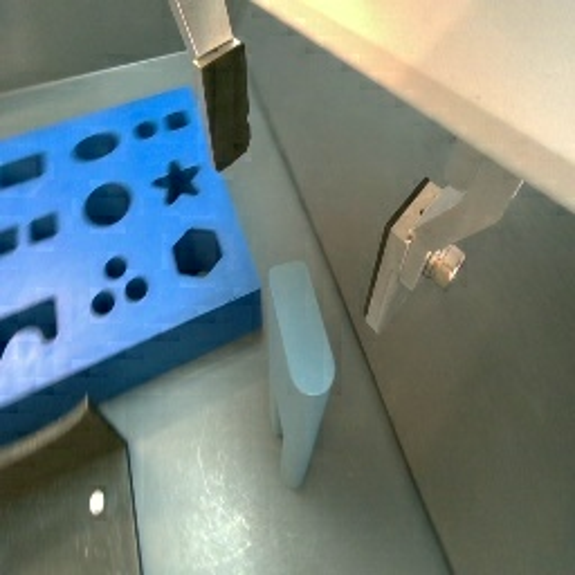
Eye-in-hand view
The picture puts the surface at 450,349 at a depth of 10 inches.
The picture puts the surface at 371,39 at a depth of 3 inches.
The picture puts the surface at 342,405 at a depth of 12 inches.
The picture puts the surface at 135,475 at a depth of 11 inches.
